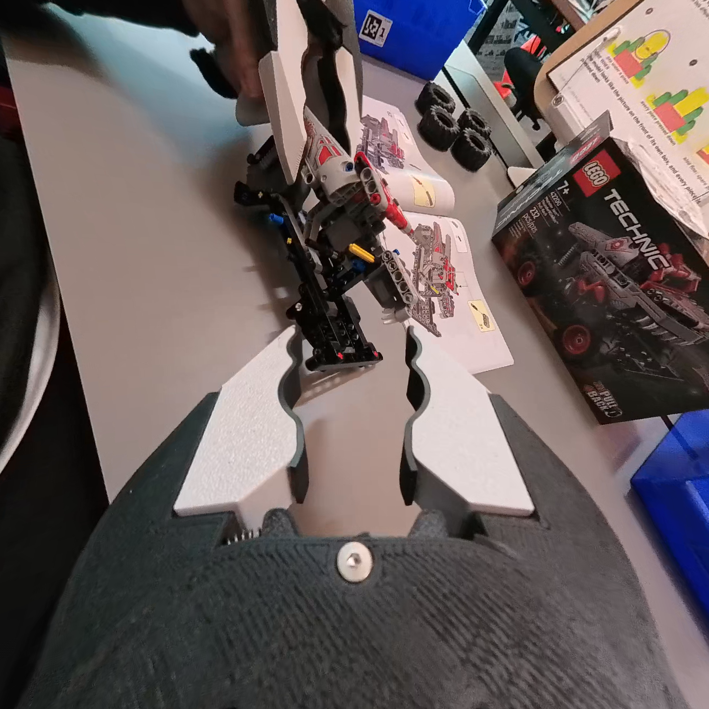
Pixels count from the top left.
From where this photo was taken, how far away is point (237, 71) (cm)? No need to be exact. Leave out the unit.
21

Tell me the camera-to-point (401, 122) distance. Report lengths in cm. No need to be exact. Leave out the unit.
41

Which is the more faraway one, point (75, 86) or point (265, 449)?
point (75, 86)

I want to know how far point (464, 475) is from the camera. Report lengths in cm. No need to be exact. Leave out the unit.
7

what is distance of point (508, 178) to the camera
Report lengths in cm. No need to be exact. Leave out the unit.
49

